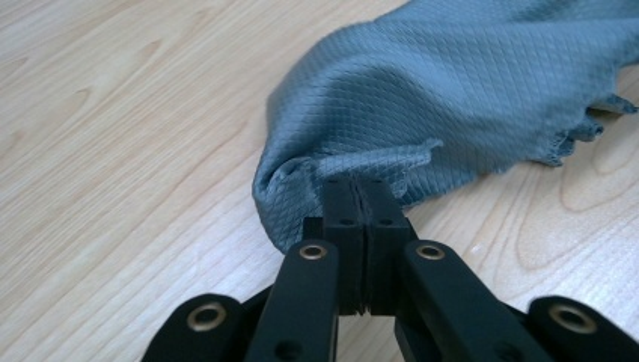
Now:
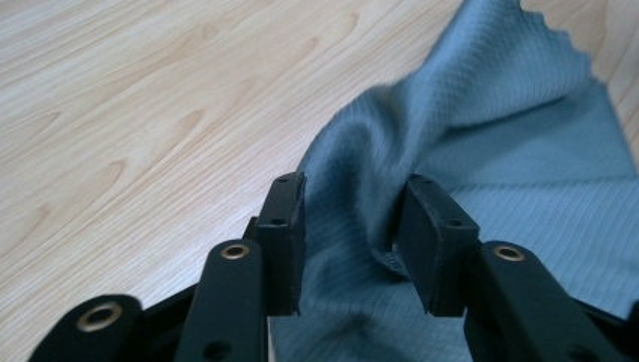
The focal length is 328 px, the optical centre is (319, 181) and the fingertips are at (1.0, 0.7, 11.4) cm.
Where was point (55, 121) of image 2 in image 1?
[23, 65]
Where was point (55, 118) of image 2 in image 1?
[23, 62]
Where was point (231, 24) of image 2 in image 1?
out of view
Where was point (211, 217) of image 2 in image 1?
[171, 120]
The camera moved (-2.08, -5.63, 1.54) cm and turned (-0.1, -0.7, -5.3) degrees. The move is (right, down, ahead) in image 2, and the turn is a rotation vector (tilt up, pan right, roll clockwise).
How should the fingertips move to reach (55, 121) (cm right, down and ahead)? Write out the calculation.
Same point in image 1: (23, 65)
Lens distortion: small
With the camera's turn undone = (23, 65) rotated by (0.1, 0.7, 5.3) degrees = (42, 39)
Disparity in y = 39 - 121 = -82 px
Pixels from centre = 39 - 181 = -142 px
Depth = (focal length · move down - pixels from centre · move ahead) / disparity = (328 · (-5.63) - (-142) · 1.54) / (-82) = (-1846.64 - (-218.68)) / (-82) = -1627.96 / (-82) = 19.9 cm
Right of the camera ≈ -16.2 cm
Down from the camera ≈ -3.7 cm
From the fingertips = (right, down, depth) - fingertips = (-16.2, -3.7, 19.9) - (1.0, 0.7, 11.4) = (-17.2, -4.4, 8.5) cm
Between the fingers? no
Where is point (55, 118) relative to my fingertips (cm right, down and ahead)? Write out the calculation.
Same point in image 1: (23, 62)
Lens distortion: small
With the camera's turn undone = (23, 62) rotated by (0.1, 0.7, 5.3) degrees = (42, 36)
Disparity in y = 36 - 118 = -82 px
Pixels from centre = 36 - 181 = -145 px
Depth = (focal length · move down - pixels from centre · move ahead) / disparity = (328 · (-5.63) - (-145) · 1.54) / (-82) = (-1846.64 - (-223.3)) / (-82) = -1623.34 / (-82) = 19.8 cm
Right of the camera ≈ -16.1 cm
Down from the camera ≈ -3.9 cm
From the fingertips = (right, down, depth) - fingertips = (-16.1, -3.9, 19.8) - (1.0, 0.7, 11.4) = (-17.1, -4.6, 8.4) cm
Between the fingers? no
